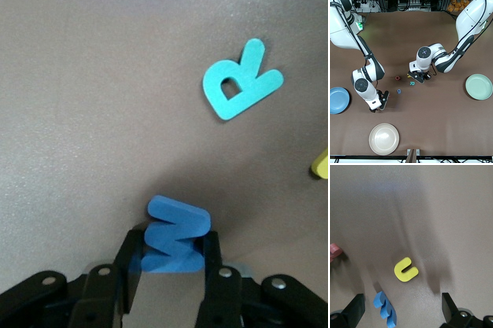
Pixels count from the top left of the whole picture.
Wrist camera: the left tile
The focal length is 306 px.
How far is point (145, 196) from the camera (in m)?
0.15
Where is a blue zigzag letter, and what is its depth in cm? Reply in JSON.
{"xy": [176, 236], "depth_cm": 14.8}
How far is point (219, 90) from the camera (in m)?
0.14
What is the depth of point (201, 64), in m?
0.14
